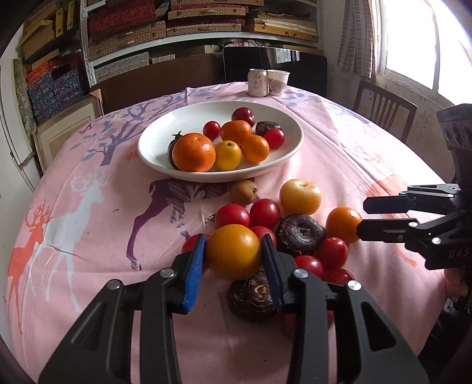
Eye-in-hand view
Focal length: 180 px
Horizontally in the image, the white bowl at (153, 142) is, relative to the orange at (342, 223), to the left.
In image terms, the vertical direction the yellow-orange fruit at (233, 251) must move to reach the white bowl at (153, 142) is up.
toward the orange at (342, 223), the camera-relative depth direction for the white bowl at (153, 142): closer
Left/right direction to push the orange at (342, 223) to the yellow-orange fruit at (233, 251): left.
